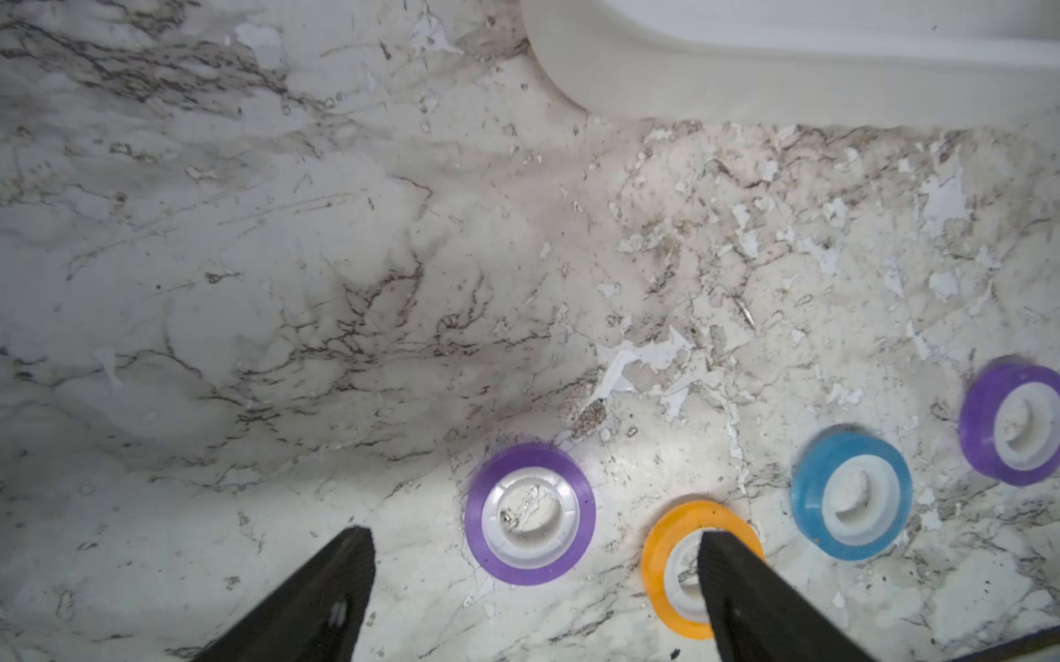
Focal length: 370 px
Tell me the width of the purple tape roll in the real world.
The purple tape roll is approximately 5.3 centimeters in width.

